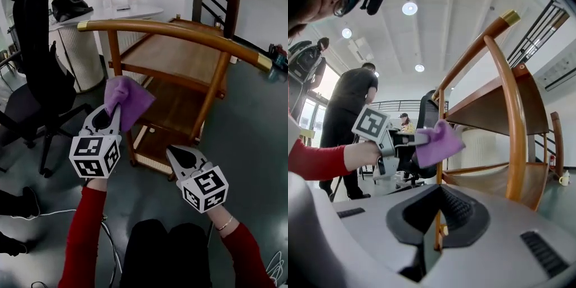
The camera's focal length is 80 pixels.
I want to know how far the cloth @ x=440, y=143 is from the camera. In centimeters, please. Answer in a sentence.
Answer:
Looking through the camera, the cloth @ x=440, y=143 is about 26 cm away.
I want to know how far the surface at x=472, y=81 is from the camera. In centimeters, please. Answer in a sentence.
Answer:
Looking through the camera, the surface at x=472, y=81 is about 138 cm away.
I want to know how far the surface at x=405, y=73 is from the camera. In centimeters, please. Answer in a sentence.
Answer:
Looking through the camera, the surface at x=405, y=73 is about 476 cm away.
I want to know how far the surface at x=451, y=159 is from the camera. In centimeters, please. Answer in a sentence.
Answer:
Looking through the camera, the surface at x=451, y=159 is about 114 cm away.
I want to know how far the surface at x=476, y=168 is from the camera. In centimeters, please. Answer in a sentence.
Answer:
Looking through the camera, the surface at x=476, y=168 is about 36 cm away.
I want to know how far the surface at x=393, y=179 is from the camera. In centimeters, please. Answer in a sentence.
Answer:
Looking through the camera, the surface at x=393, y=179 is about 139 cm away.
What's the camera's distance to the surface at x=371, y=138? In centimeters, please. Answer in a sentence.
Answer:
Relative to the camera, the surface at x=371, y=138 sits at a depth of 15 cm.
